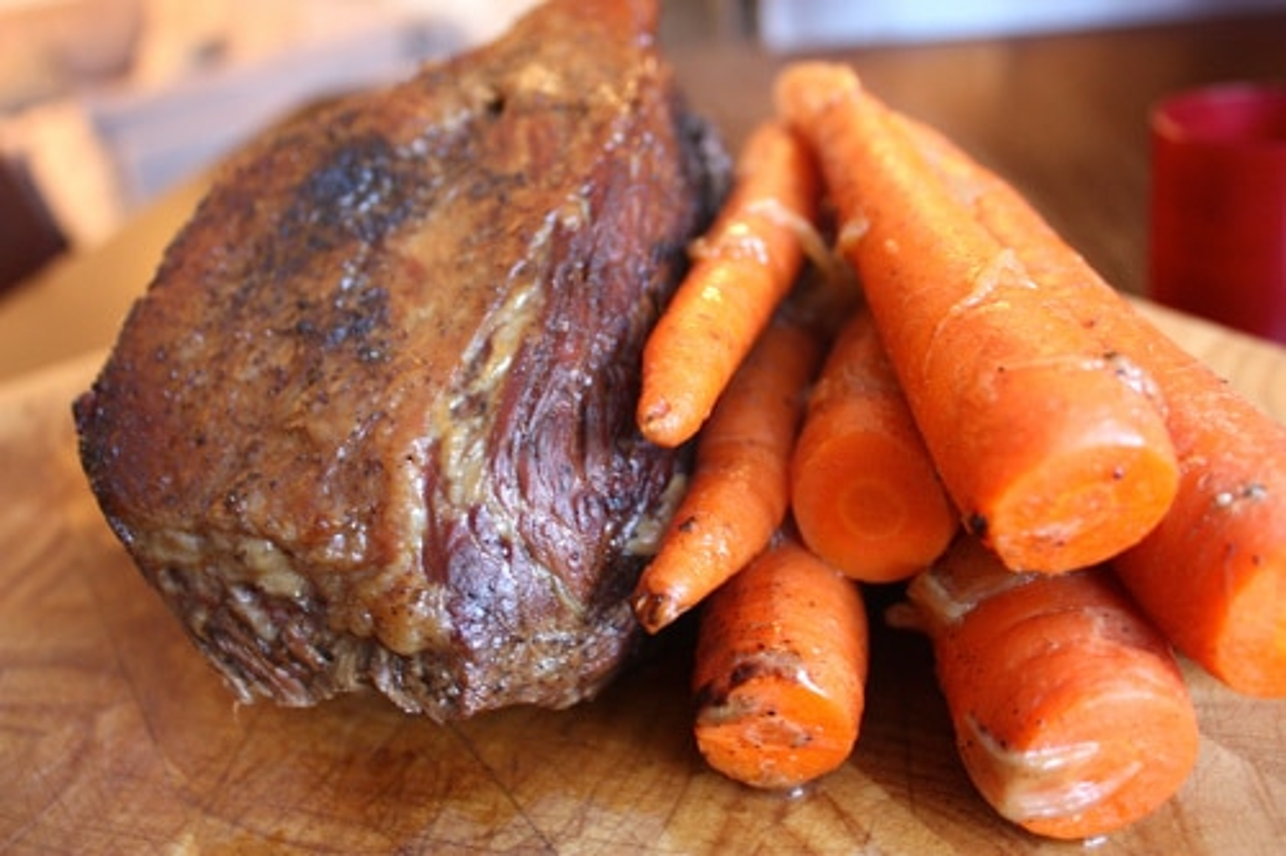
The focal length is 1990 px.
the carrot seen at (983, 350) width, estimated: 0.03 m.
lens-to-carrot seen at (983, 350) distance: 0.36 m.
